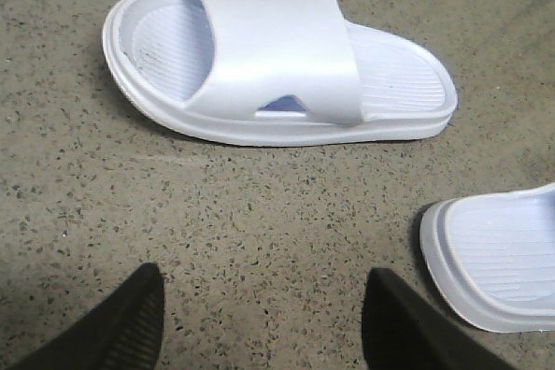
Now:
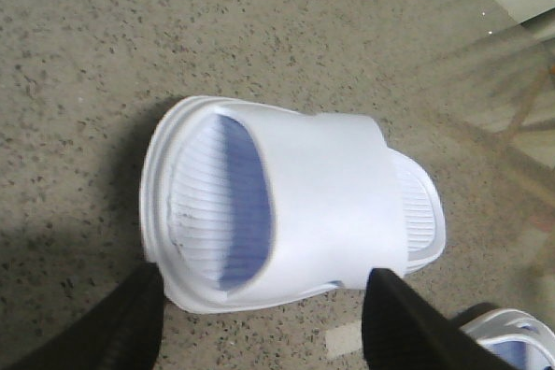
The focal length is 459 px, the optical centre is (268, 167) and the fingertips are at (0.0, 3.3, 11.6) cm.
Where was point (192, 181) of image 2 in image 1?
[156, 37]
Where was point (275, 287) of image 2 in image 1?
[225, 94]
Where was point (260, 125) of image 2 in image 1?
out of view
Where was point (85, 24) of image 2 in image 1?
out of view
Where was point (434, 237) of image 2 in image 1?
[444, 102]
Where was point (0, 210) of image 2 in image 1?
[14, 61]
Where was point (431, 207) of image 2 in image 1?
[439, 80]
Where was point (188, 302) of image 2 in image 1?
[154, 109]
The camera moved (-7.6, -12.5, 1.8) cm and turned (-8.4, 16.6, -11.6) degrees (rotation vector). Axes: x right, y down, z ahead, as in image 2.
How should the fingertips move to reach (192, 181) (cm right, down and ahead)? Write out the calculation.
Same point in image 1: (156, 37)
Lens distortion: small
Corrected for the turn = (156, 37) rotated by (8.4, -16.6, 11.6) degrees = (31, -100)
Parallax in y = -100 - 181 = -281 px
Pixels from centre = -100 - 167 = -267 px
Depth = (focal length × move down - pixels from centre × move ahead) / parallax = (459 × (-12.5) - (-267) × 1.8) / (-281) = (-5737.5 - (-480.6)) / (-281) = -5256.9 / (-281) = 18.7 cm
Right of the camera = (x - centre x) × depth / focal length = (192 - 268) × 18.7 / 459 = -3.1 cm
Down from the camera = (y - centre y) × depth / focal length = (181 - 167) × 18.7 / 459 = 0.6 cm
From the fingertips = (right, down, depth) - fingertips = (-3.1, 0.6, 18.7) - (0.0, 3.3, 11.6) = (-3.1, -2.7, 7.1) cm
Would the fingertips close on that exact spot? no
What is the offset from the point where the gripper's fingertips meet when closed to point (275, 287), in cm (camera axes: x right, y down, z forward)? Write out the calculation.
Same point in image 1: (225, 94)
Lens distortion: small
Corrected for the turn = (225, 94) rotated by (8.4, -16.6, 11.6) degrees = (105, -7)
Parallax in y = -7 - 287 = -294 px
Pixels from centre = -7 - 167 = -174 px
Depth = (focal length × move down - pixels from centre × move ahead) / parallax = (459 × (-12.5) - (-174) × 1.8) / (-294) = (-5737.5 - (-313.2)) / (-294) = -5424.3 / (-294) = 18.4 cm
Right of the camera = (x - centre x) × depth / focal length = (275 - 268) × 18.4 / 459 = 0.3 cm
Down from the camera = (y - centre y) × depth / focal length = (287 - 167) × 18.4 / 459 = 4.8 cm
From the fingertips = (right, down, depth) - fingertips = (0.3, 4.8, 18.4) - (0.0, 3.3, 11.6) = (0.3, 1.5, 6.8) cm
Would the fingertips close on that exact spot? no
